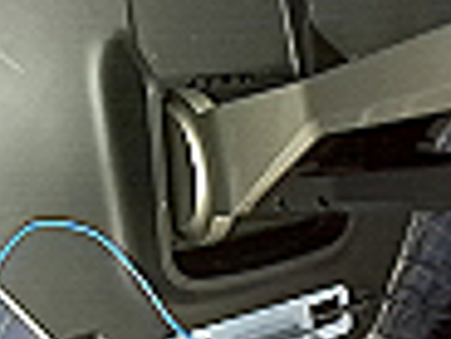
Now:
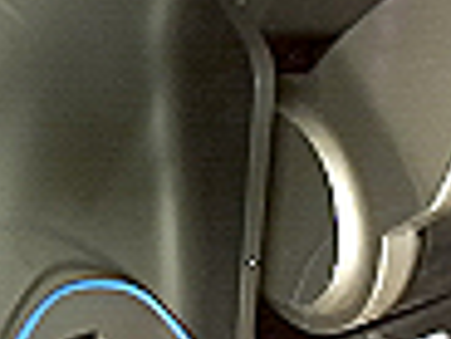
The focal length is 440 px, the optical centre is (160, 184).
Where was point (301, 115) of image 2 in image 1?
[176, 112]
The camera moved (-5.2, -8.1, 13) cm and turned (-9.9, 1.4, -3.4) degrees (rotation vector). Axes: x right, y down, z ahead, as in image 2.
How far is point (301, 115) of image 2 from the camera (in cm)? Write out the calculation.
In image 1: (176, 112)
Lens distortion: small
With the camera's turn undone = (176, 112) rotated by (9.9, -1.4, 3.4) degrees = (172, 32)
Shift in x = 172 − 301 = -129 px
Pixels from centre = 172 − 160 = 12 px
Depth = (focal length × move right − pixels from centre × move ahead) / shift = (440 × (-5.2) − 12 × 13) / (-129) = (-2288 − 156) / (-129) = -2444 / (-129) = 18.9 cm
